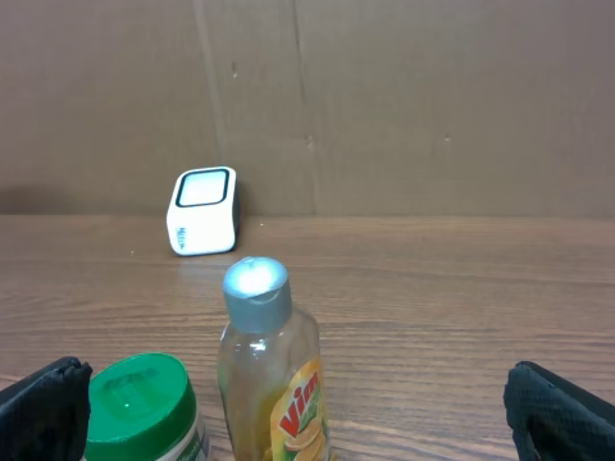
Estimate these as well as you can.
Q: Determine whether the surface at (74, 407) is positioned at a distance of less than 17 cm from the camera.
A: yes
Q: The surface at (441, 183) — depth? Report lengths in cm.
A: 59.0 cm
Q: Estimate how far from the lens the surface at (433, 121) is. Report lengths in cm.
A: 55.7 cm
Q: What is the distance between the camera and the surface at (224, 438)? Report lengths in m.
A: 0.301 m
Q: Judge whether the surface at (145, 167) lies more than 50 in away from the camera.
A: no
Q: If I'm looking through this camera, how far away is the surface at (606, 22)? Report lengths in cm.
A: 46.3 cm
